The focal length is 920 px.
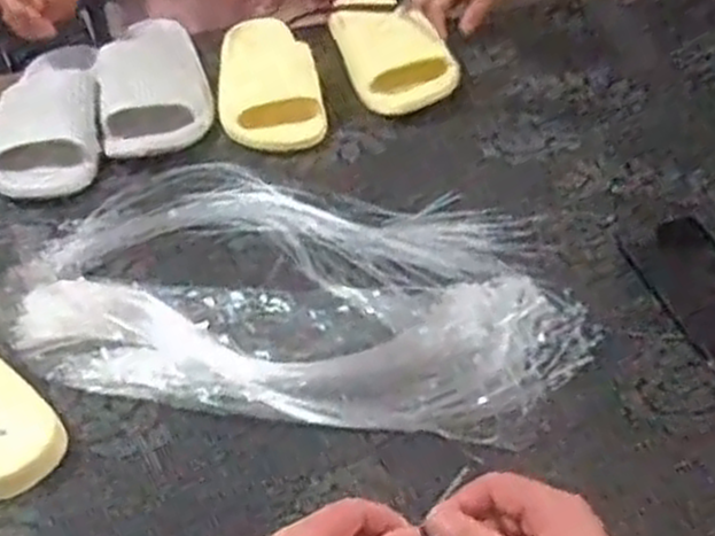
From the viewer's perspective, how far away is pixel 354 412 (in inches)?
25.62

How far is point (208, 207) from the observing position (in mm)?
829

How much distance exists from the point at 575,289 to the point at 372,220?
185 mm

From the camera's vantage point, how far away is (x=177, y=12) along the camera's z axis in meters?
1.21

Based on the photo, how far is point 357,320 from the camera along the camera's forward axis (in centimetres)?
72.1

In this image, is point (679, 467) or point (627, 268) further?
point (627, 268)

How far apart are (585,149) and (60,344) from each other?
509 millimetres

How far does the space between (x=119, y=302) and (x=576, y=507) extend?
1.327 feet

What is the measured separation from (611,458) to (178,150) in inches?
20.82

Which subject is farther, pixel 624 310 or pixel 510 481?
pixel 624 310

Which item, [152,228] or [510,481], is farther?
[152,228]

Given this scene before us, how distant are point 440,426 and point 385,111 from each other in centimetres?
41.6

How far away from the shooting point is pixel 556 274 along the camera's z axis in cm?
76.4

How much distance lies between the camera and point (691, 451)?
619mm

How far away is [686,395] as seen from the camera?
2.153 feet

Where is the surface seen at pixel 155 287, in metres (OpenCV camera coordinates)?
(-0.170, 0.016, 0.764)

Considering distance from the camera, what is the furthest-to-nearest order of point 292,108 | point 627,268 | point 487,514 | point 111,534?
point 292,108 > point 627,268 > point 111,534 > point 487,514

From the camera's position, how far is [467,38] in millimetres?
1033

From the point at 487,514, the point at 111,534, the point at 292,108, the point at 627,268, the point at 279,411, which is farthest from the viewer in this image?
the point at 292,108

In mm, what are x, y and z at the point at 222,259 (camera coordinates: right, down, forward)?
(-118, -7, 795)

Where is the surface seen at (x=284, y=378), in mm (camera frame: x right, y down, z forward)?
(-54, 81, 673)

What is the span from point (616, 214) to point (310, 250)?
266 millimetres

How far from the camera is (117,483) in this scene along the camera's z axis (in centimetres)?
62.4
